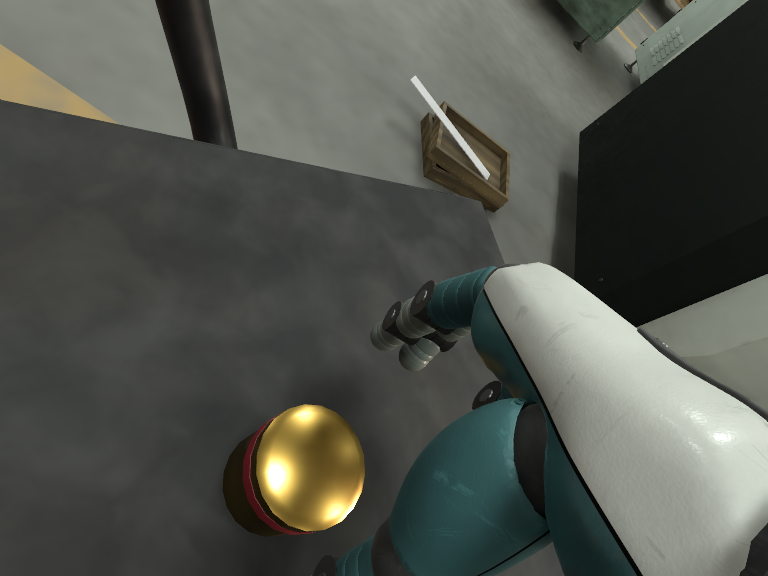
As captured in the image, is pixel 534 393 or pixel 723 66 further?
pixel 723 66

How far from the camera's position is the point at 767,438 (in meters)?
0.069

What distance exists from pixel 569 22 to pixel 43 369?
3.344m

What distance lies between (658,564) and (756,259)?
1088 millimetres

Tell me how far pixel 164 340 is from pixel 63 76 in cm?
79.8

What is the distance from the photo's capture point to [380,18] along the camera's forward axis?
1540mm

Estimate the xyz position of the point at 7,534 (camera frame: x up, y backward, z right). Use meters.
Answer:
(-0.094, -0.185, -0.144)

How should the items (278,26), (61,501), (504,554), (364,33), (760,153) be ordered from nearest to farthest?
1. (504,554)
2. (61,501)
3. (760,153)
4. (278,26)
5. (364,33)

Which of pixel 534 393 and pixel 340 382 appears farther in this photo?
pixel 340 382

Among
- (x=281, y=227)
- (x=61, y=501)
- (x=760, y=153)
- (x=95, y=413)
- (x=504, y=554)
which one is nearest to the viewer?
(x=504, y=554)

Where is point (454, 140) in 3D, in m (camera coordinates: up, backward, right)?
(0.414, -1.358, 0.198)

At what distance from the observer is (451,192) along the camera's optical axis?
52.29 inches

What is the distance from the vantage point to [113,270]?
252 millimetres

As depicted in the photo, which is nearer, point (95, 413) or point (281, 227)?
point (95, 413)

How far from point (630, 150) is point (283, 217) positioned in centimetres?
137.6

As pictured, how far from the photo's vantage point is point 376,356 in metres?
0.326

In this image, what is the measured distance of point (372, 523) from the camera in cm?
27.1

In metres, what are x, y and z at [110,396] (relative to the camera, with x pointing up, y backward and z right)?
(-0.051, -0.225, -0.127)

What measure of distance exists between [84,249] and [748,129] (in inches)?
50.87

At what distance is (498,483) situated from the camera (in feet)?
0.299

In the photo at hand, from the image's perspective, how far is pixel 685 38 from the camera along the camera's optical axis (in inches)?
105.42

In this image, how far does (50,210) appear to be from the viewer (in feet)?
0.810

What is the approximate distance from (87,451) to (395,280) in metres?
0.223
